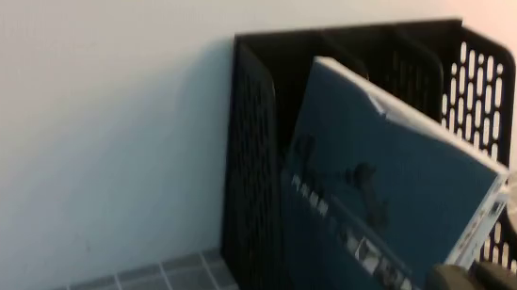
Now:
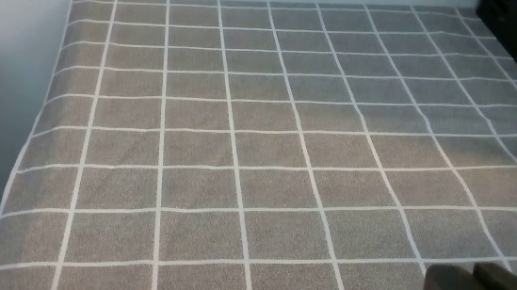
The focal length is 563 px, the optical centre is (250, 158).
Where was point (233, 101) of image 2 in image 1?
out of view
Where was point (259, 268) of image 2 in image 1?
out of view
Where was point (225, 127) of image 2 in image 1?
out of view
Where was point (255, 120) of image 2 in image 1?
out of view
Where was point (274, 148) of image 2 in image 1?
out of view
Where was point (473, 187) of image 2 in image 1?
out of view
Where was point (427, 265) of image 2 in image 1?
out of view
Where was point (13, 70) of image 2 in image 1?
out of view
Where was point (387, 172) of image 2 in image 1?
out of view
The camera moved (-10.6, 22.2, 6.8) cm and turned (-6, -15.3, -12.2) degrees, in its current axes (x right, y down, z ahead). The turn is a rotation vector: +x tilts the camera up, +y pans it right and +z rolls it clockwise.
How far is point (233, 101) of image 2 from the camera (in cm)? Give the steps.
Match in image 1: out of view, so can't triangulate
Depth by eye ≈ 43.6 cm
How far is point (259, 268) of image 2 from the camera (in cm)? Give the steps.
Match in image 1: out of view, so can't triangulate
Depth by eye ≈ 31.0 cm
